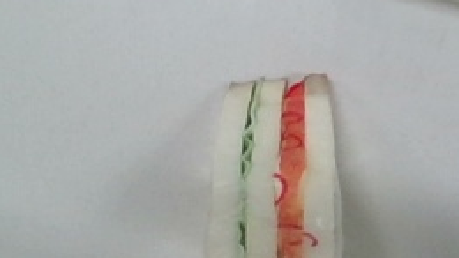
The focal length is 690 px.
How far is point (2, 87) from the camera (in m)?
0.32
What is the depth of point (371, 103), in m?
0.32
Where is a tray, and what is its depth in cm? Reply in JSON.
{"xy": [64, 112], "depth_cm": 31.7}
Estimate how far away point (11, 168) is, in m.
0.32
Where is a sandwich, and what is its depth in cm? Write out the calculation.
Position in the image: (276, 244)
Opposite edges: (207, 246), (341, 255)
Span in the image = sqrt((341 - 207)^2 + (255 - 246)^2) = 134 px
Actual span: about 5.1 cm
Depth = focal length * actual span / span in the image = 690 * 5.1 / 134 = 26.3 cm
